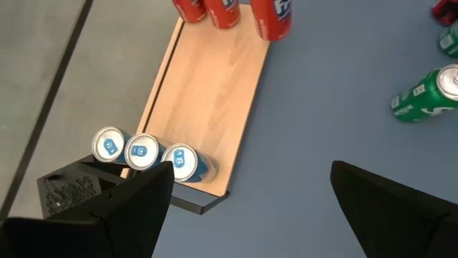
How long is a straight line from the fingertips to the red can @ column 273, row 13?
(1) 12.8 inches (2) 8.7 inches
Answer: (1) 12.8 inches
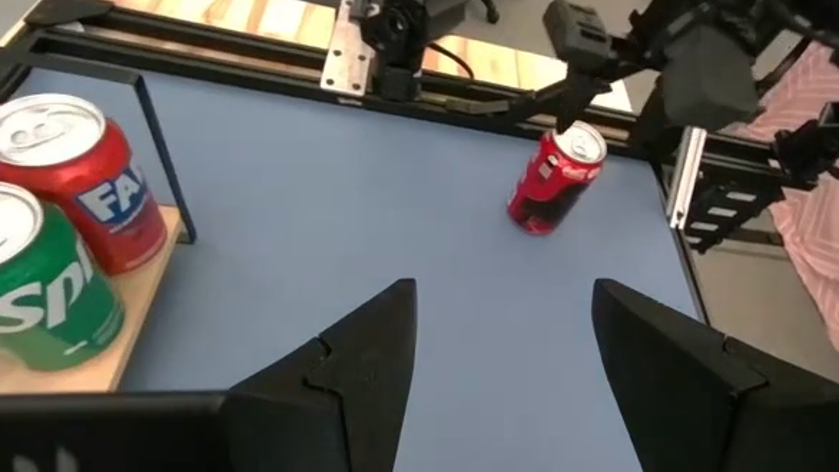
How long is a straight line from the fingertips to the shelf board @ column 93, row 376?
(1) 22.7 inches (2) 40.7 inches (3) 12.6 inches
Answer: (3) 12.6 inches
